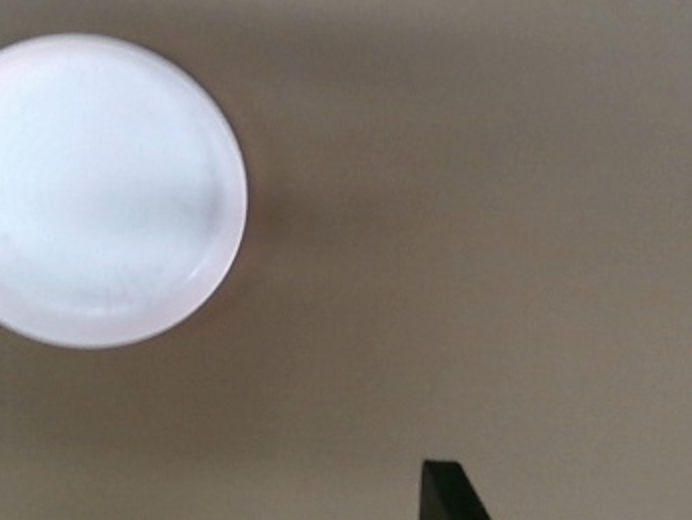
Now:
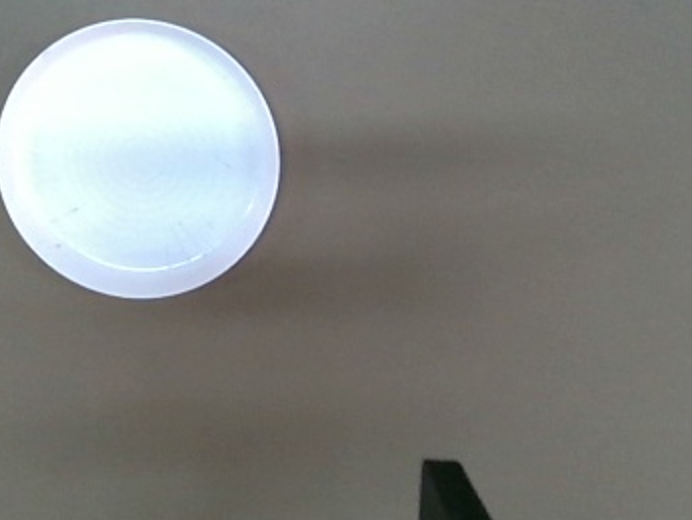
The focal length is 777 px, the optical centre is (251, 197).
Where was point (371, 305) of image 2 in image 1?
[326, 366]
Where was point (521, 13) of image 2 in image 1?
[532, 73]
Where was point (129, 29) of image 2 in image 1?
[82, 44]
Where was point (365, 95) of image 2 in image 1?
[347, 145]
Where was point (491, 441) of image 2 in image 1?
hidden
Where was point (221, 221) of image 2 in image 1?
[171, 266]
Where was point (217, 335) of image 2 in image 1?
[155, 383]
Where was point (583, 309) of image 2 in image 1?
[549, 388]
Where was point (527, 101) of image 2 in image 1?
[524, 169]
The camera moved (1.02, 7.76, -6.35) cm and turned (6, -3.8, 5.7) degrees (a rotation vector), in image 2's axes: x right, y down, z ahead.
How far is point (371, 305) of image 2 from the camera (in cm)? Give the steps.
Match in image 1: (326, 366)
Lens distortion: small
Without the rotation = (326, 366) rotated by (-6, 3.8, -5.7) degrees = (403, 444)
Shift in y = 444 - 305 = 139 px
Pixels from centre = 444 - 197 = 247 px
Depth = (focal length * move down - pixels from centre * move ahead) / shift = (777 * 7.76 - 247 * (-6.35)) / 139 = (6029.52 - (-1568.45)) / 139 = 7597.97 / 139 = 54.7 cm
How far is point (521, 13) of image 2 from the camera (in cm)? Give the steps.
Match in image 1: (532, 73)
Lens distortion: small
Without the rotation = (532, 73) rotated by (-6, 3.8, -5.7) degrees = (578, 123)
Shift in y = 123 - 13 = 110 px
Pixels from centre = 123 - 197 = -74 px
Depth = (focal length * move down - pixels from centre * move ahead) / shift = (777 * 7.76 - (-74) * (-6.35)) / 110 = (6029.52 - 469.9) / 110 = 5559.62 / 110 = 50.5 cm
